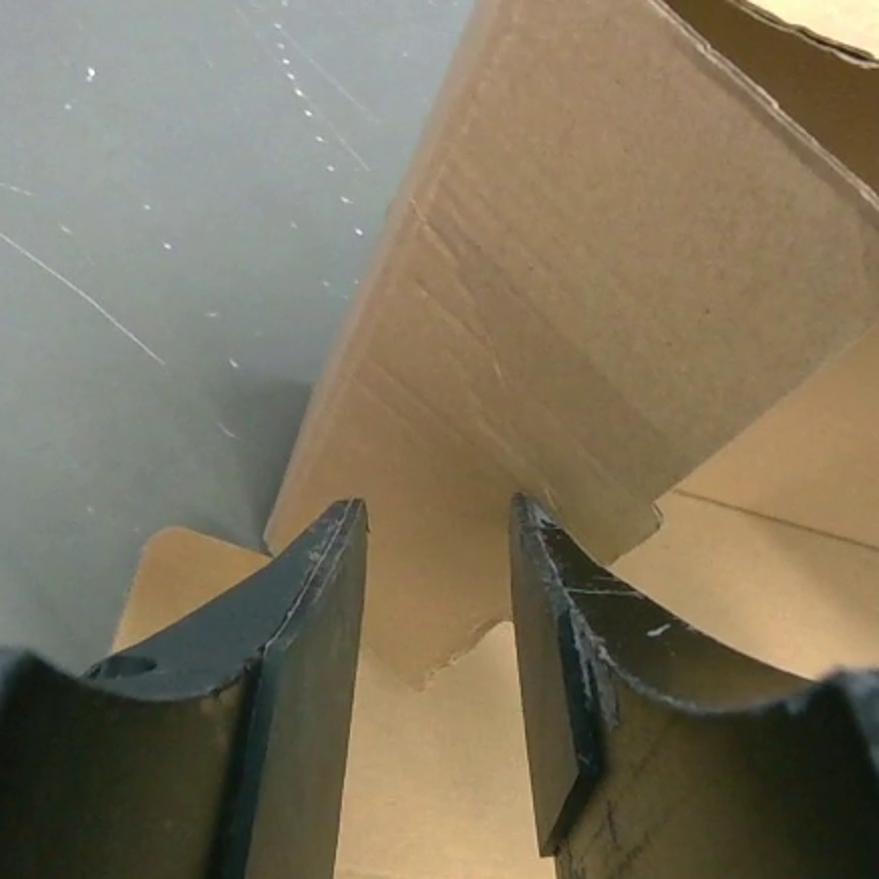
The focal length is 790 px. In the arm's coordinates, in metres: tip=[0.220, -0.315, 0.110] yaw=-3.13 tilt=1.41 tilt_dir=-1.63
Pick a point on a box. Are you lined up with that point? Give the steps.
Box: at (686, 296)
Where the gripper would land if lowered vertically: (312, 627)
Gap right in the picture ≈ 0.012 m
Gap up in the picture ≈ 0.009 m
Picture right, in the arm's axes = (cos(yaw), sin(yaw)) = (cos(-3.13), sin(-3.13)) = (-1.000, -0.012)
Picture up, in the arm's axes = (-sin(yaw), cos(yaw)) = (0.012, -1.000)
Move = gap right * picture right + gap up * picture up = 0.012 * (-1.000, -0.012) + 0.009 * (0.012, -1.000) = (-0.012, -0.009) m
Target = tip + move = (0.220, -0.315) + (-0.012, -0.009) = (0.208, -0.324) m
Distance to move = sqrt((-0.012)^2 + (-0.009)^2) = 0.015 m
Lined up (within 0.02 m)? 0.015 < 0.02, so yes
